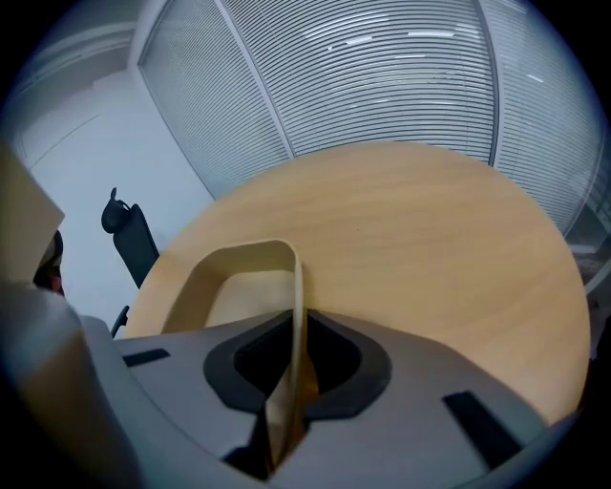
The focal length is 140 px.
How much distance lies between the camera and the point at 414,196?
0.183 meters

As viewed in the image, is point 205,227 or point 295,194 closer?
point 295,194

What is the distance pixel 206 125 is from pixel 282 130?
64.2cm

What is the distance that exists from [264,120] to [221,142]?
437 mm

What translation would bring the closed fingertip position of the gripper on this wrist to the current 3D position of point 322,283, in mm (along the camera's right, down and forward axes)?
(23, -12, 34)

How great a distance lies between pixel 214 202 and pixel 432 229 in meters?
0.771

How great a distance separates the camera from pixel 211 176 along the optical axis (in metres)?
1.148

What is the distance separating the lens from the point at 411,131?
46.3 cm

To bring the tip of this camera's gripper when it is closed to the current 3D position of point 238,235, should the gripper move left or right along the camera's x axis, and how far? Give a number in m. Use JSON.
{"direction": "left", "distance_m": 0.130}

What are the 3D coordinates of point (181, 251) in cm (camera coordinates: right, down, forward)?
(-36.1, 2.9, 34.4)

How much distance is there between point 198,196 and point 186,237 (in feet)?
3.985

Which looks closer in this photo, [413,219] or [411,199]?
[413,219]

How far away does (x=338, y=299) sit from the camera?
0.123 meters

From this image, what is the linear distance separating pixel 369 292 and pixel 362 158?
0.397 meters

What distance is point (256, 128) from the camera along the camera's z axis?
2.306 ft

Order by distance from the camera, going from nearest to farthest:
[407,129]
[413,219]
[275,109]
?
1. [413,219]
2. [407,129]
3. [275,109]

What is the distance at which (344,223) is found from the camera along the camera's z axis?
0.193 metres

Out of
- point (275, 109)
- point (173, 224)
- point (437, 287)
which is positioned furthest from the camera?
point (173, 224)

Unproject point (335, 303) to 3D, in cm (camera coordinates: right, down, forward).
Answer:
(2.7, 5.5, 12.2)

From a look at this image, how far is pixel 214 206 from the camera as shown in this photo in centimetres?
55.3

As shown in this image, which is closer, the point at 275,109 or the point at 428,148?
the point at 428,148

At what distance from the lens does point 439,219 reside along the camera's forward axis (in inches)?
5.49

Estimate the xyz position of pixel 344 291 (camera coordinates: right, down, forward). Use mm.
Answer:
(35, 46, 127)

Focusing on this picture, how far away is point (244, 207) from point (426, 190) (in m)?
0.414

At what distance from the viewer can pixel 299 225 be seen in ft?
0.743

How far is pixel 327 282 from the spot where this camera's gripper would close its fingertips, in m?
0.046
